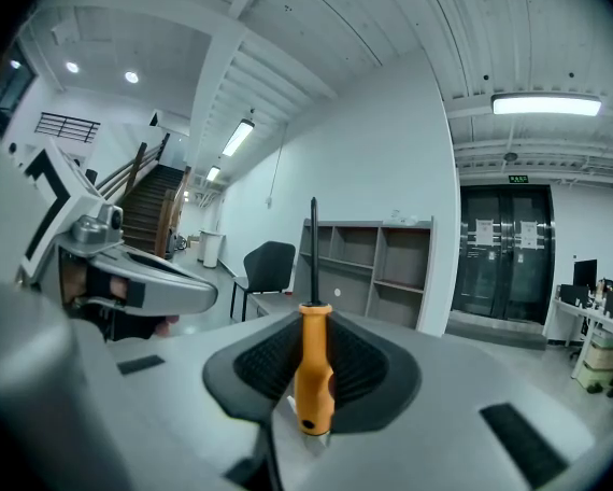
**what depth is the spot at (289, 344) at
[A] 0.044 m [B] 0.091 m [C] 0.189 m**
[B] 0.091 m

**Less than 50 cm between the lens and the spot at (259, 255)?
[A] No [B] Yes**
[A] No

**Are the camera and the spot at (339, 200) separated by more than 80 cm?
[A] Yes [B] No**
[A] Yes

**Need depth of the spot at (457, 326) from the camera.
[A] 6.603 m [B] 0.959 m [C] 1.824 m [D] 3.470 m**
[C] 1.824 m

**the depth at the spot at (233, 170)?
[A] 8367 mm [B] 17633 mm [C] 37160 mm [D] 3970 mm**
[D] 3970 mm

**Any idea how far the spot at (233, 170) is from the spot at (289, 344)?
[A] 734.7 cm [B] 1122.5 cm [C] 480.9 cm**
[C] 480.9 cm

